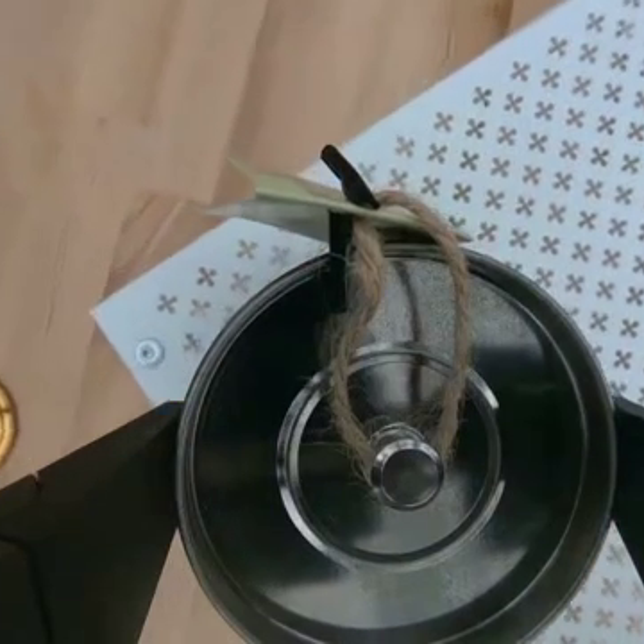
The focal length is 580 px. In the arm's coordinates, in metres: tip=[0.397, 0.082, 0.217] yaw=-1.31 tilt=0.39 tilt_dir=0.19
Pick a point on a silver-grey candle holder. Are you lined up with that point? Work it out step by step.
Silver-grey candle holder: at (394, 466)
Going straight down, the gripper lands at: (391, 423)
Gap right in the image ≈ -0.002 m
Gap up in the image ≈ -0.004 m
Image right, in the arm's axes = (cos(yaw), sin(yaw)) = (cos(-1.31), sin(-1.31)) = (0.258, -0.966)
Image up, in the arm's axes = (-sin(yaw), cos(yaw)) = (0.966, 0.258)
Move = gap right × image right + gap up × image up = -0.002 × (0.258, -0.966) + (-0.004) × (0.966, 0.258) = (-0.004, 0.001) m
New position = tip + move = (0.397, 0.082) + (-0.004, 0.001) = (0.393, 0.083) m
Length of the move = √((-0.004)² + 0.001²) = 0.004 m
Lined up (within 0.02 m)? 0.004 < 0.02, so yes
